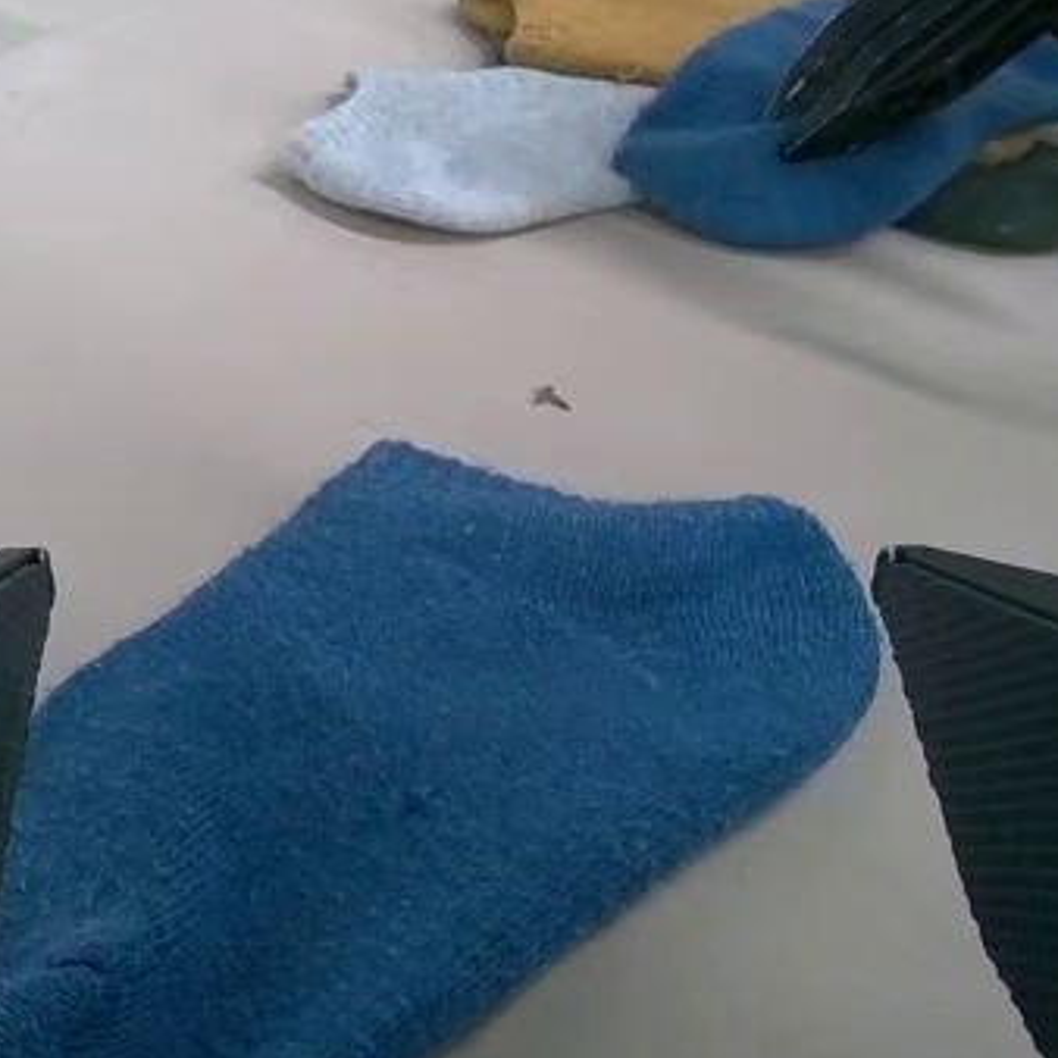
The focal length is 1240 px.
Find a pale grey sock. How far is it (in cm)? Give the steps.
Position in the image: (452, 148)
Endpoints: (289, 151), (611, 151)
Span in pixels = 611 - 289 = 322 px
True span: about 8.2 cm
Distance = focal length * true span / span in pixels = 1240 * 8.2 / 322 = 31.6 cm
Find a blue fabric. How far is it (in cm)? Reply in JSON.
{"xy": [339, 802], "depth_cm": 15.8}
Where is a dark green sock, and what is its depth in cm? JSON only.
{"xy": [1043, 201], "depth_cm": 32.0}
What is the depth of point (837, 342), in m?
0.27
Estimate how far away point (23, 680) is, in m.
0.10
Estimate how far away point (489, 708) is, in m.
0.17
